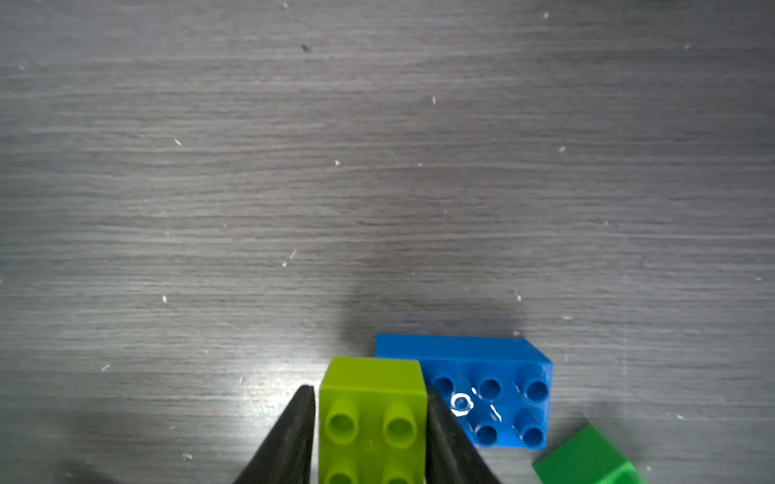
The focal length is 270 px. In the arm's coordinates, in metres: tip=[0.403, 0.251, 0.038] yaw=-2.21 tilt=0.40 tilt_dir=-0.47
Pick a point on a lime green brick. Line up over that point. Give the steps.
Lime green brick: at (372, 390)
Spot straight below the gripper: (376, 398)
Error right in the image ~ 0.000 m
Error up in the image ~ 0.012 m
Image right, in the arm's axes = (cos(yaw), sin(yaw)) = (cos(-2.21), sin(-2.21)) = (-0.597, -0.803)
Image up, in the arm's axes = (-sin(yaw), cos(yaw)) = (0.803, -0.597)
Move = error right * image right + error up * image up = 0.000 * (-0.597, -0.803) + 0.012 * (0.803, -0.597) = (0.010, -0.007) m
Goal = tip + move = (0.403, 0.251) + (0.010, -0.007) = (0.413, 0.244) m
Length of the move = sqrt(0.010**2 + (-0.007)**2) = 0.012 m
Lined up already (within 0.02 m)? 0.012 < 0.02, so yes
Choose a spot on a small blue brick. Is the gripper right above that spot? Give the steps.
Small blue brick: at (491, 375)
Spot straight below the gripper: (376, 398)
Error right in the image ~ 0.039 m
Error up in the image ~ 0.008 m
Image right, in the arm's axes = (cos(yaw), sin(yaw)) = (cos(-2.21), sin(-2.21)) = (-0.597, -0.803)
Image up, in the arm's axes = (-sin(yaw), cos(yaw)) = (0.803, -0.597)
Move = error right * image right + error up * image up = 0.039 * (-0.597, -0.803) + 0.008 * (0.803, -0.597) = (-0.017, -0.036) m
Goal = tip + move = (0.403, 0.251) + (-0.017, -0.036) = (0.386, 0.215) m
Length of the move = sqrt((-0.017)**2 + (-0.036)**2) = 0.040 m
Lined up (within 0.02 m)? 0.040 >= 0.02, so no
